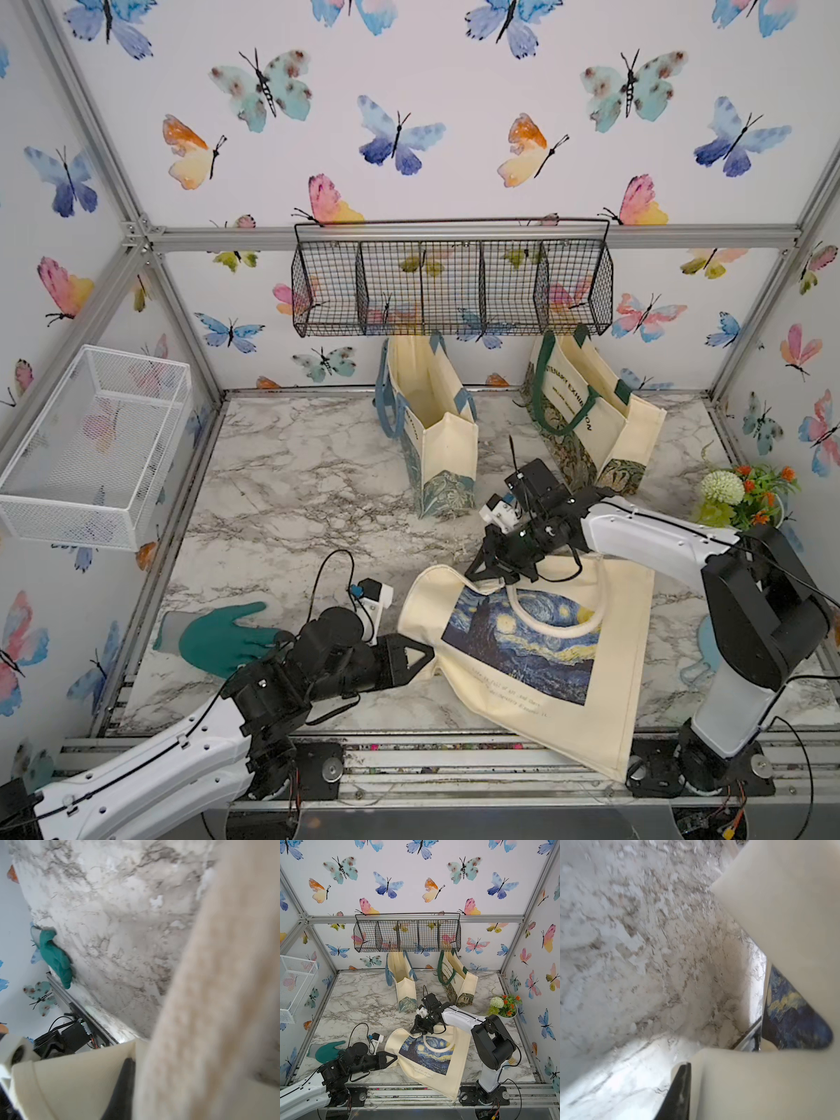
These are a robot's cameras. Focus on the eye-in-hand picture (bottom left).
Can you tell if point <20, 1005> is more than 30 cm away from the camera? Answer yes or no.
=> Yes.
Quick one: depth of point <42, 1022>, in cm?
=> Depth: 66.7 cm.
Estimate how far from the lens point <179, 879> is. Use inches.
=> Estimated at 4.7 in.
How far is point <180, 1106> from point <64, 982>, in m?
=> About 0.355 m apart.
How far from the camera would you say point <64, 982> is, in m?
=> That's 0.377 m.
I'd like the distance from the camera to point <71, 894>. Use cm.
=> 24.1 cm or so.
